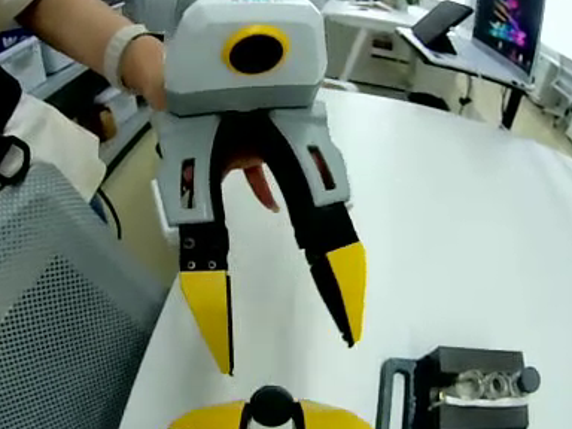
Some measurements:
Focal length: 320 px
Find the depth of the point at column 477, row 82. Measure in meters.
About 2.904m

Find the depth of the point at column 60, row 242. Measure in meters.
About 0.186m

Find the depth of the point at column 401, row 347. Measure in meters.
About 0.225m

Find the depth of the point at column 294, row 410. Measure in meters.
About 0.106m

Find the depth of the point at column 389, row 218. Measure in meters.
About 0.331m

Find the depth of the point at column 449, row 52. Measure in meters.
About 0.571m

